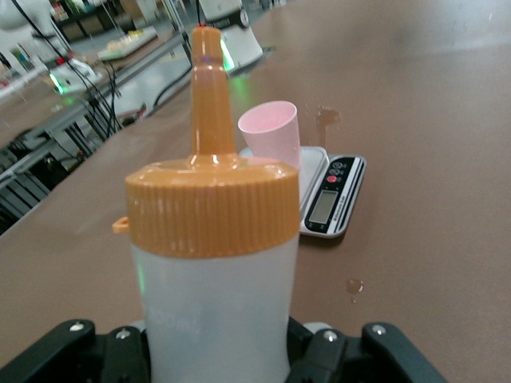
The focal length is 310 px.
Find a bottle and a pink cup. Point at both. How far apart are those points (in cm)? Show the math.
Bottle: at (211, 223), depth ~ 7.3 cm
Pink cup: at (279, 144), depth ~ 37.3 cm
Gap across the image ~ 7.6 cm
Depth gap = 37.3 - 7.3 = 30.0 cm
Straight-line distance = sqrt(gap across the image**2 + depth gap**2) = sqrt(7.6**2 + 30.0**2) = 30.9 cm
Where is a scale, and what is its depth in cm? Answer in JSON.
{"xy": [330, 179], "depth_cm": 41.4}
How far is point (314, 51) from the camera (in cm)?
83.7
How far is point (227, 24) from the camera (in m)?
0.85
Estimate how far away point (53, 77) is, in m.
1.41
